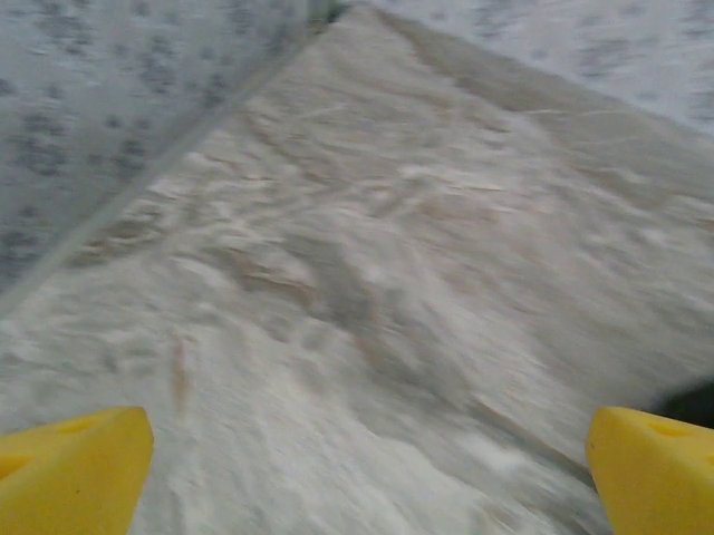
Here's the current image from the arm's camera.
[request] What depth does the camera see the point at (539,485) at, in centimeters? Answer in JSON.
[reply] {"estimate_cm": 24.5}
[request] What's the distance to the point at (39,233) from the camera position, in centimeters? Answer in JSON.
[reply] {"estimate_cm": 32.0}
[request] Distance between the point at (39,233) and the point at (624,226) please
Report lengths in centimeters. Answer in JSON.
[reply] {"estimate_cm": 45.6}
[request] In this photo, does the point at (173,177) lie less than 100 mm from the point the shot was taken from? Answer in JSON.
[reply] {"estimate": false}
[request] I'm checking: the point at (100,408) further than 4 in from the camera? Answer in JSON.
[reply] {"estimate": true}
